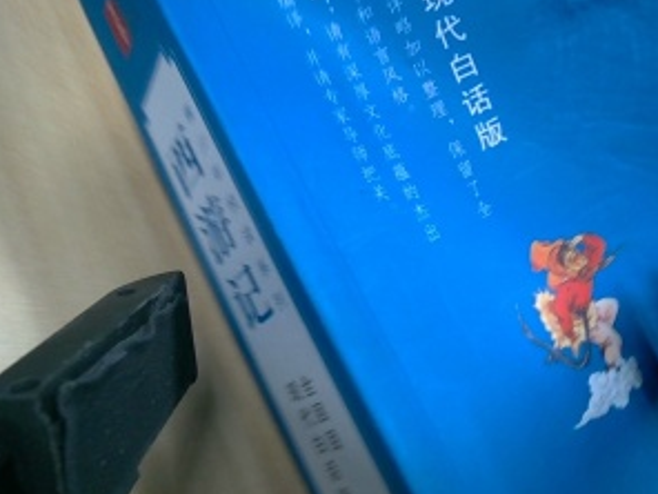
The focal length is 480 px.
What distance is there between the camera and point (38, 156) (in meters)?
0.136

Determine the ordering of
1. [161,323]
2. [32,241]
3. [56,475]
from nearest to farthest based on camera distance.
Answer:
[56,475] < [161,323] < [32,241]

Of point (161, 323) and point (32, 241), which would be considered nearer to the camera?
point (161, 323)

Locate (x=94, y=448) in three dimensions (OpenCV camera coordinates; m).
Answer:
(-0.030, 0.026, 0.065)

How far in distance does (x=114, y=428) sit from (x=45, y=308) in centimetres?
6.1

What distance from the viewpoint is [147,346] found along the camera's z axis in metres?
0.078

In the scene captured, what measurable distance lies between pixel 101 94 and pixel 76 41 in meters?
0.023

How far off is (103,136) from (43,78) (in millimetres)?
25

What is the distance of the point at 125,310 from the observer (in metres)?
0.077

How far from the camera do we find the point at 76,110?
0.486ft

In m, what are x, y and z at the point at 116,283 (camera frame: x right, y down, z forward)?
(-0.052, 0.009, 0.125)

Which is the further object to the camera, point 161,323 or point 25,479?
point 161,323

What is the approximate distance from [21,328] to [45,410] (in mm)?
66

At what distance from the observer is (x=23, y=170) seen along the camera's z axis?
13.3 centimetres

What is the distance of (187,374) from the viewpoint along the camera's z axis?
0.304 ft

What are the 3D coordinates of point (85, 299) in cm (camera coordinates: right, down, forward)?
(-5.7, 1.2, 12.0)

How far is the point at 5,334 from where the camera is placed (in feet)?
0.367

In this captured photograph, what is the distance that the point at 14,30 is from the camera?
0.155 metres

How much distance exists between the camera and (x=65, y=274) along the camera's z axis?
0.403 ft

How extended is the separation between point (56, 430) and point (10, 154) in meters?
0.102

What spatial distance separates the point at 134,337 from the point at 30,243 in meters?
0.066

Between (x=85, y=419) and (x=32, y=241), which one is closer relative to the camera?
(x=85, y=419)

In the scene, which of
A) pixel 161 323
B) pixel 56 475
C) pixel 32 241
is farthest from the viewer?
pixel 32 241
